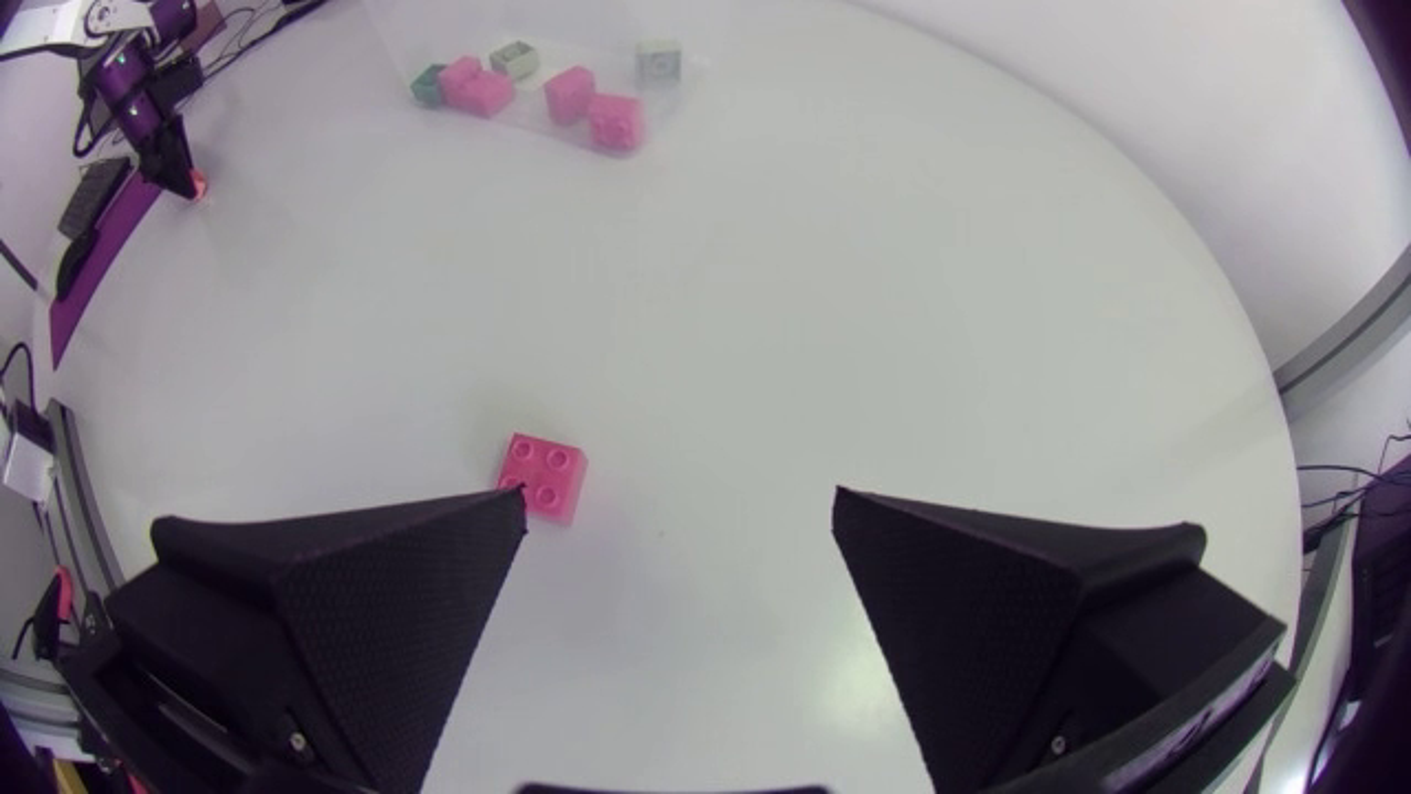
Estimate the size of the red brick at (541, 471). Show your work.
Physical size ≈ 3.0 cm
Edges: (531, 513), (549, 442)
Apparent size = √((549 − 531)² + (513 − 442)²) = 73 px
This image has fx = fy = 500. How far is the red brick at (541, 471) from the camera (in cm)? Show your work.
Distance = focal length × physical size ÷ apparent size = 500 × 3.0 ÷ 73 = 20.5 cm
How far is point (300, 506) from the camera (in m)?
0.202
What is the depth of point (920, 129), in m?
0.344
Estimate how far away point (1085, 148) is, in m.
0.372
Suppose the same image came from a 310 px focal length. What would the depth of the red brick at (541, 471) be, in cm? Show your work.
Distance = focal length × physical size ÷ apparent size = 310 × 3.0 ÷ 73 = 12.7 cm
